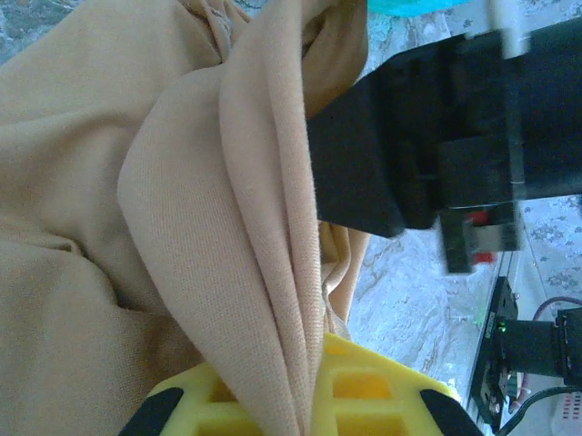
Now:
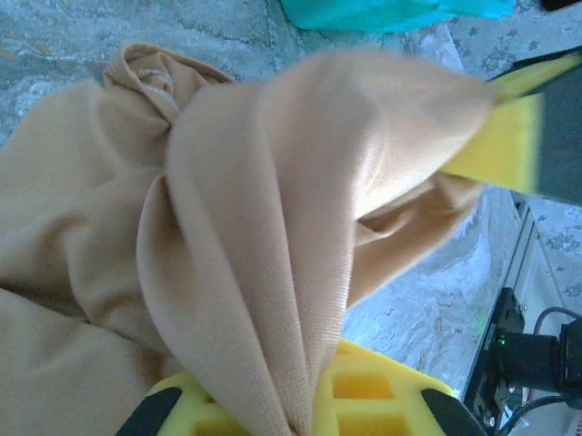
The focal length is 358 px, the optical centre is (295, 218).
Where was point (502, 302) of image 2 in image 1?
[499, 290]
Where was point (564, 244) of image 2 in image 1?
[548, 235]
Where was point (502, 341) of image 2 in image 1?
[502, 329]
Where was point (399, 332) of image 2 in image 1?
[415, 321]
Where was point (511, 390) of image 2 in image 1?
[509, 376]
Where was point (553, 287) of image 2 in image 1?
[537, 276]
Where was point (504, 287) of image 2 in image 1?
[499, 276]
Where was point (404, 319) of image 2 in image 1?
[418, 307]
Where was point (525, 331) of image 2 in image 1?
[520, 318]
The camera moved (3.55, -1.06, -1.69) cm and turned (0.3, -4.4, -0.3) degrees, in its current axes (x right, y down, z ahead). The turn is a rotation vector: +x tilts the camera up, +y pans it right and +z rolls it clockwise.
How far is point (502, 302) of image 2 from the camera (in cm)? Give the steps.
Same point in image 1: (499, 290)
Lens distortion: small
With the camera's turn undone = (499, 290) rotated by (-0.3, 4.4, 0.3) degrees = (537, 297)
Parallax in x = 537 - 502 = 35 px
Pixels from centre = 537 - 295 = 242 px
Depth = (focal length * move right - pixels from centre * move ahead) / parallax = (358 * 3.55 - 242 * (-1.69)) / 35 = (1270.9 - (-408.98)) / 35 = 1679.88 / 35 = 48.0 cm
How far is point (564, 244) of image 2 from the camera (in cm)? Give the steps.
Same point in image 1: (548, 235)
Lens distortion: small
With the camera's turn undone = (548, 235) rotated by (-0.3, 4.4, 0.3) degrees = (592, 239)
Parallax in x = 592 - 564 = 28 px
Pixels from centre = 592 - 295 = 297 px
Depth = (focal length * move right - pixels from centre * move ahead) / parallax = (358 * 3.55 - 297 * (-1.69)) / 28 = (1270.9 - (-501.93)) / 28 = 1772.83 / 28 = 63.3 cm
